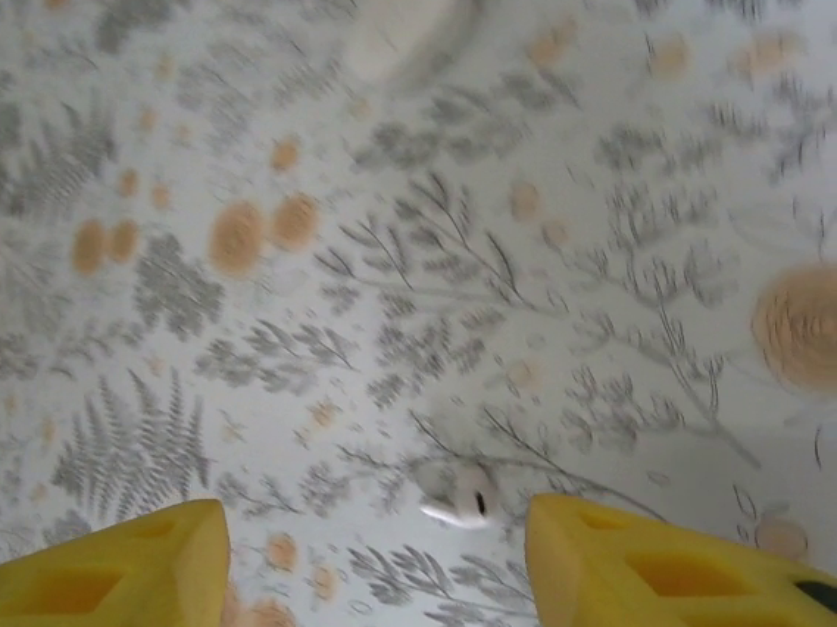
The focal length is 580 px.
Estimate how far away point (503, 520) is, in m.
0.218
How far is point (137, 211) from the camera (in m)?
0.370
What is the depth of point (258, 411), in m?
0.292
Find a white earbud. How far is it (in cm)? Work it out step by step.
Location: (472, 509)
Endpoints: (446, 522), (492, 481)
Apparent size = √((492 − 446)² + (522 − 481)²) = 62 px
True size ≈ 2.5 cm
Distance from the camera = focal length × true size ÷ apparent size = 580 × 2.5 ÷ 62 = 23.4 cm
